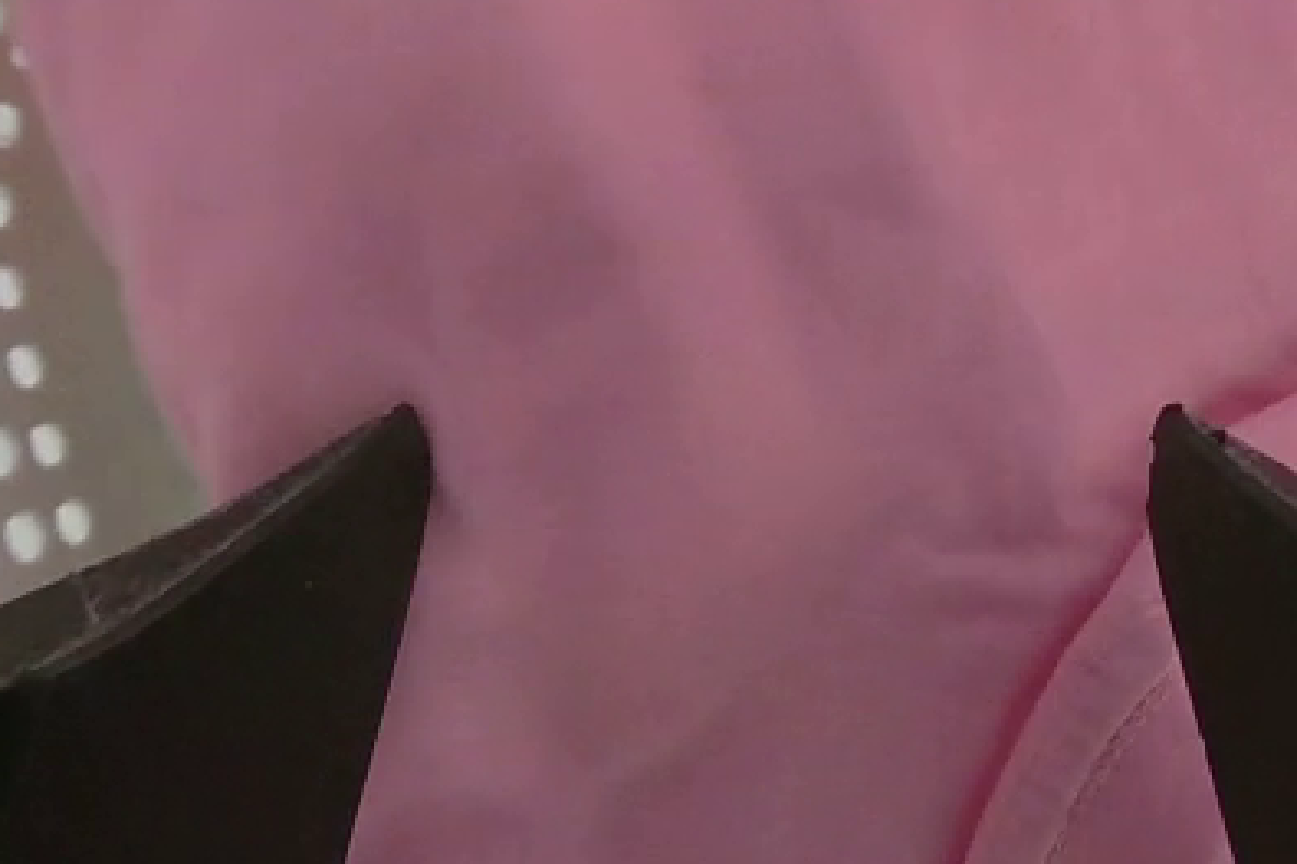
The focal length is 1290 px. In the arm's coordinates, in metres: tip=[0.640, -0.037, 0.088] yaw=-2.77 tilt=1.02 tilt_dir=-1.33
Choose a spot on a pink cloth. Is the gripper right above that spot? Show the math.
Pink cloth: pixel (940, 37)
Going straight down, the gripper lands at: (763, 448)
Gap right in the image ≈ 0.025 m
Gap up in the image ≈ 0.055 m
Image right, in the arm's axes = (cos(yaw), sin(yaw)) = (cos(-2.77), sin(-2.77)) = (-0.932, -0.363)
Image up, in the arm's axes = (-sin(yaw), cos(yaw)) = (0.363, -0.932)
Move = gap right · image right + gap up · image up = 0.025 · (-0.932, -0.363) + 0.055 · (0.363, -0.932) = (-0.003, -0.060) m
Target = tip + move = (0.640, -0.037) + (-0.003, -0.060) = (0.637, -0.097) m
Length of the move = √((-0.003)² + (-0.060)²) = 0.060 m
Lined up (within 0.02 m)? 0.060 ≥ 0.02, so no
